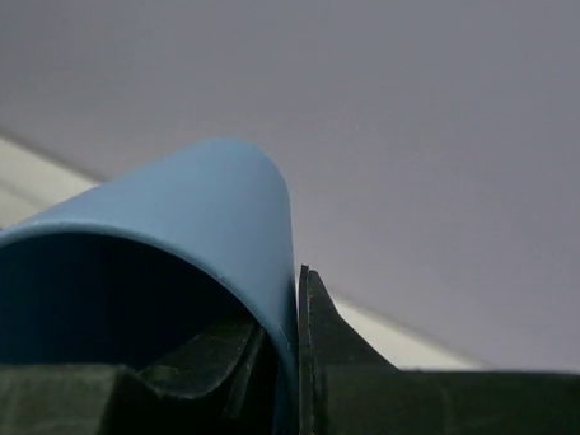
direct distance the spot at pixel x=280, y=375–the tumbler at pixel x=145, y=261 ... 10.0cm.
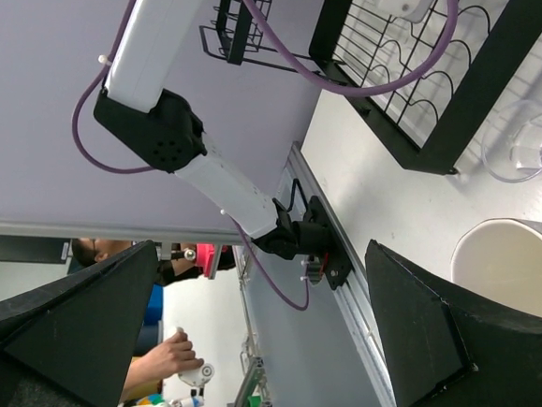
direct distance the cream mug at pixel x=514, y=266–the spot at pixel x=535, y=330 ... 24.8cm.
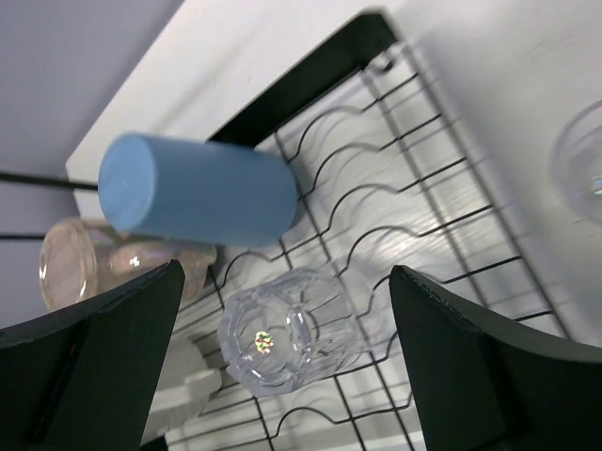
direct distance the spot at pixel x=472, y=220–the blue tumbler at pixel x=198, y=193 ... 18.9cm.
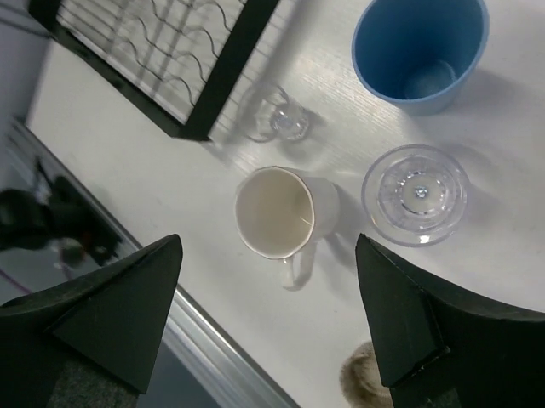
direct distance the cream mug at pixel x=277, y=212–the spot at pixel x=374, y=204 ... 10.8cm.
